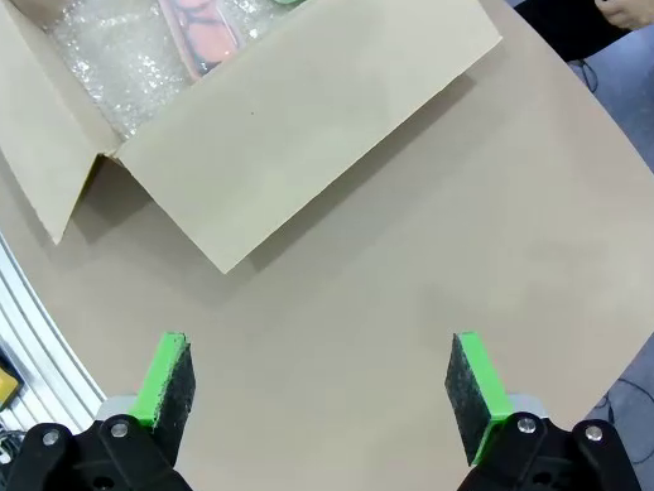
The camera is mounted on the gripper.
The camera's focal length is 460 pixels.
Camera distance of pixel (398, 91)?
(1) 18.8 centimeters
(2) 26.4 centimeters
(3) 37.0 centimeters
3
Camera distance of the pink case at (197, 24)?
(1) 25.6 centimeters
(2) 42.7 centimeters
2
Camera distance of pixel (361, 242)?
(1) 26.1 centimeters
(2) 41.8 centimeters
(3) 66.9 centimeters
2
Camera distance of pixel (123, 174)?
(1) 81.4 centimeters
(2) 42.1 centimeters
2
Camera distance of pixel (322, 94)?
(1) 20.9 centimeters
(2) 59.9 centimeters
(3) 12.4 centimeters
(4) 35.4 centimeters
4
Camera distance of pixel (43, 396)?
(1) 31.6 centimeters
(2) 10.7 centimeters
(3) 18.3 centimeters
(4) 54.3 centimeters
4
